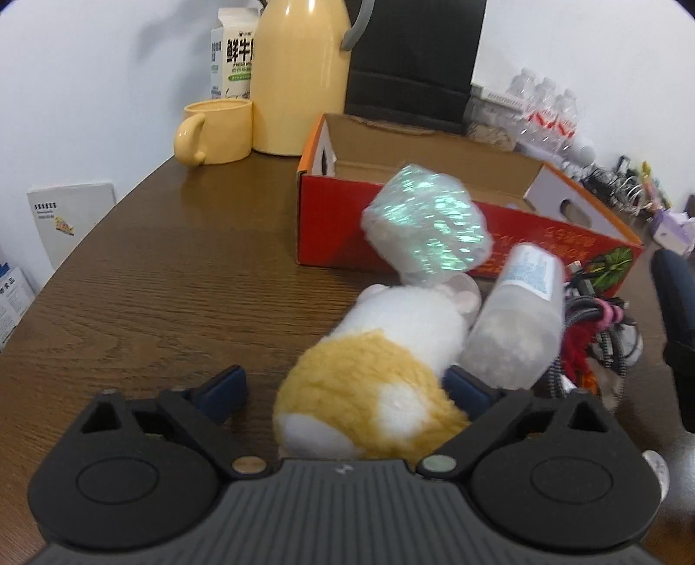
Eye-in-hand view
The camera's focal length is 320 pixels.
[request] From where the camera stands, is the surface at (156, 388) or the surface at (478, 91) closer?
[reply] surface at (156, 388)
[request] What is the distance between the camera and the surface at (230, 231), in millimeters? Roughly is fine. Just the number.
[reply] 260
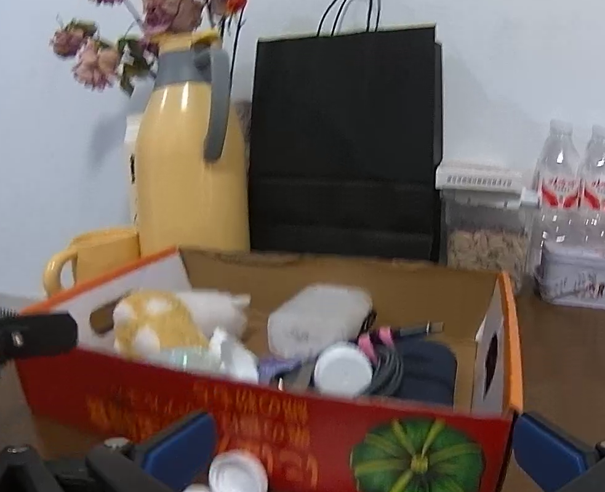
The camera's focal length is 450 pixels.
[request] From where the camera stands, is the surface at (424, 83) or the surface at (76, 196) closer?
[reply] surface at (424, 83)
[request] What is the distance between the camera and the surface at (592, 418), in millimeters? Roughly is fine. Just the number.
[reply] 251
